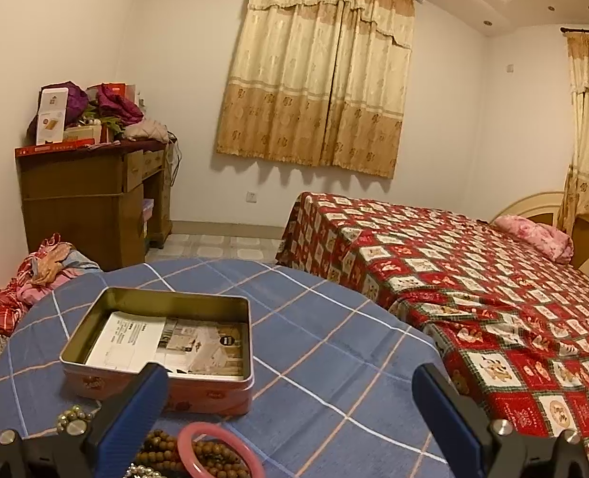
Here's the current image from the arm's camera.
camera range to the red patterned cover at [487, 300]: 535 millimeters
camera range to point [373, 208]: 1417 millimeters
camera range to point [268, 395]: 272 millimeters
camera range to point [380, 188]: 2580 millimeters
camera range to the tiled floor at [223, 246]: 2229 millimeters
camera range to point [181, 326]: 353 millimeters
